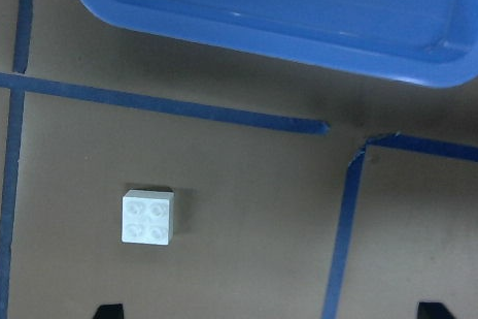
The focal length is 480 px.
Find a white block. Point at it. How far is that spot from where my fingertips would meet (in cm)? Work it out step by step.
Where the fingertips would meet: at (272, 310), depth ≈ 16.0 cm
White block: at (146, 217), depth ≈ 33.2 cm
Forward = object depth − fingertip depth = 33.2 − 16.0 = 17.2 cm
Right of the fingertips ≈ -7.5 cm
Down from the fingertips ≈ -0.2 cm
Total distance = √(forward² + right² + down²) = √(17.2² + (-7.5)² + (-0.2)²) = 18.8 cm
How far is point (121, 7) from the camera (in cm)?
28.9
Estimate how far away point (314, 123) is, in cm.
32.7
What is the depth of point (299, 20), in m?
0.32
